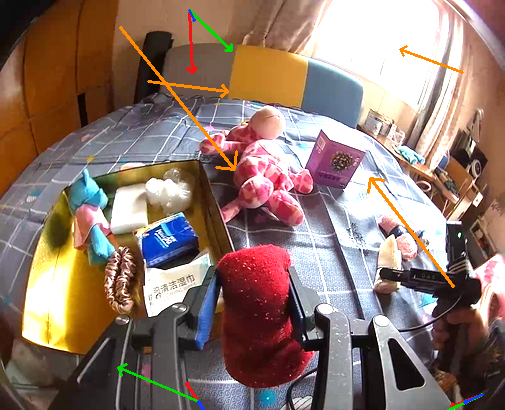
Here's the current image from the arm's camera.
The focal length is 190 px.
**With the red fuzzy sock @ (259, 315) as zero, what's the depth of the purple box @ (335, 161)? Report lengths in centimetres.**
About 28.7 centimetres

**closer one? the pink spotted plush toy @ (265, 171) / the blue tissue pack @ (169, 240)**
The blue tissue pack

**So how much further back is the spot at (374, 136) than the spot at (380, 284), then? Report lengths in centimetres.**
About 78.0 centimetres

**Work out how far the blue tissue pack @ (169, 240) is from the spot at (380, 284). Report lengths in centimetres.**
About 30.6 centimetres

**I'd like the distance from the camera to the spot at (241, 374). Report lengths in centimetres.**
About 8.3 centimetres

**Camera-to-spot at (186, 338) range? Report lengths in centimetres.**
About 6.1 centimetres

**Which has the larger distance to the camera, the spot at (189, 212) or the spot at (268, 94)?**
The spot at (268, 94)

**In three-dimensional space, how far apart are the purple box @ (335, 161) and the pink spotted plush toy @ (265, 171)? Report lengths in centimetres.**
About 19.1 centimetres

